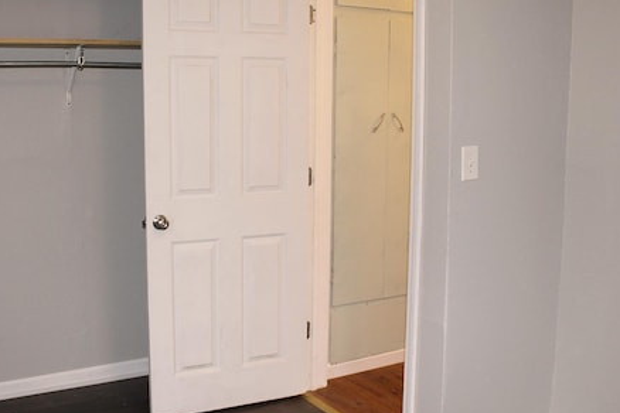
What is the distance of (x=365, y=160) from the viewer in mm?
3838

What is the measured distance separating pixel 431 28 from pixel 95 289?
6.61ft

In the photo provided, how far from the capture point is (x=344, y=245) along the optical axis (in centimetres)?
382

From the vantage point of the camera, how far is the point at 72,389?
360 centimetres

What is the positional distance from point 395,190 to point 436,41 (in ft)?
4.38

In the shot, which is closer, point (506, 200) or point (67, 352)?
point (506, 200)

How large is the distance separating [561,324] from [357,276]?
1078 millimetres

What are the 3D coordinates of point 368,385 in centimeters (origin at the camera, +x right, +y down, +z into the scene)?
(29, 89, 379)

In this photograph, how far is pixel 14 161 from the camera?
3380 mm

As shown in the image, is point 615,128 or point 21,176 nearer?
point 615,128

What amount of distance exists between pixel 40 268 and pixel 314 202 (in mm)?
1328

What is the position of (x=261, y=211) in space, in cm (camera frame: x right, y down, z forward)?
(-22, 2, 335)

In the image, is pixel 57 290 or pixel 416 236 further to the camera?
pixel 57 290

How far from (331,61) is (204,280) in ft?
3.85

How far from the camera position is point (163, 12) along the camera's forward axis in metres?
3.06

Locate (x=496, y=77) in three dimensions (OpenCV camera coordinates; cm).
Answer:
(69, -48, 283)

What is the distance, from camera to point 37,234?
3.46 metres

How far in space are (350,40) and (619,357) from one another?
6.06 ft

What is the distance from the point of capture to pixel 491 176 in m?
2.87

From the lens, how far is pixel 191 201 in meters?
3.21

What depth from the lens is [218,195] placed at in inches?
128
